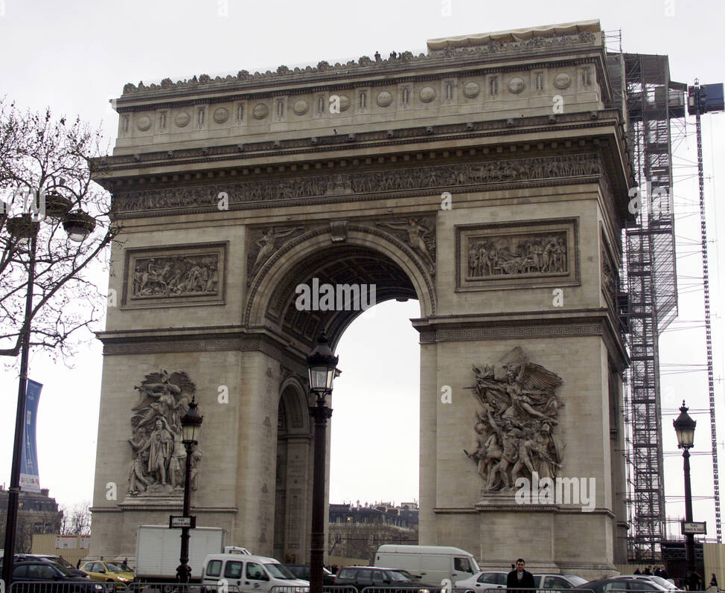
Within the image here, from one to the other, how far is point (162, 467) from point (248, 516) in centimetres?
340

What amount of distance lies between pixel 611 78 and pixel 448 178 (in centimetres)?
2053

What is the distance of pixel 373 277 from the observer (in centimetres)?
4264

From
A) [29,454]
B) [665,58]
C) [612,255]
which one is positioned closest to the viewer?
[29,454]

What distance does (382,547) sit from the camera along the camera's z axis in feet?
111

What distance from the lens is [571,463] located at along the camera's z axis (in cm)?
3283

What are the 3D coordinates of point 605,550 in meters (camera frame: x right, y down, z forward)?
(7.36, 7.69, 32.01)

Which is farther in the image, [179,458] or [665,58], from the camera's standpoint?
[665,58]

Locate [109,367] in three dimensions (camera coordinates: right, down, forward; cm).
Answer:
(-918, 256, 3815)

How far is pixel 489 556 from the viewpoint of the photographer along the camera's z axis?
32.4 metres

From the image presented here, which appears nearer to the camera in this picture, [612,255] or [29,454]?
[29,454]

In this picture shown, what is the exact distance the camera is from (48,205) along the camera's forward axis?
67.3ft

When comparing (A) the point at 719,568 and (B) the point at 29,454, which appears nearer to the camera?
(B) the point at 29,454

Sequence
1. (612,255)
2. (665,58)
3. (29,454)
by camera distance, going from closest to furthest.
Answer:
(29,454), (612,255), (665,58)

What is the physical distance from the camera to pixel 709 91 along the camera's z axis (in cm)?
6553

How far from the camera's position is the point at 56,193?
67.7 feet

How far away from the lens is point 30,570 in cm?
2938

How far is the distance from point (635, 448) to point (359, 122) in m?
27.4

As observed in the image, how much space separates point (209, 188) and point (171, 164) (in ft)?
5.37

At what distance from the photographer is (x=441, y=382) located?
34.8 meters

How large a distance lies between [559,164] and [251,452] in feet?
46.9

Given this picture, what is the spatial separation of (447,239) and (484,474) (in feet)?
26.5

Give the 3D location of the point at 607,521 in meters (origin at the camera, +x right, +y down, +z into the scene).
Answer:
(7.50, 6.92, 32.45)
